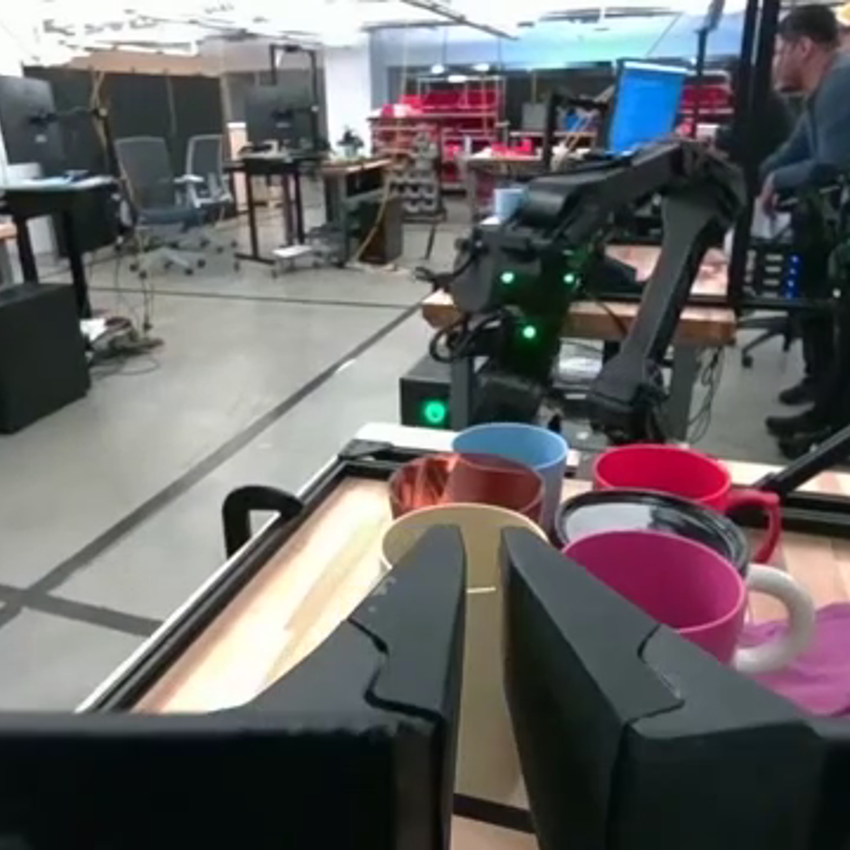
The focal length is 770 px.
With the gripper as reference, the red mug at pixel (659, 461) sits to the right.
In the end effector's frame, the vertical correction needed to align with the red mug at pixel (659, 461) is 13.7 cm down.
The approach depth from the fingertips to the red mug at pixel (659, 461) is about 37.6 cm.
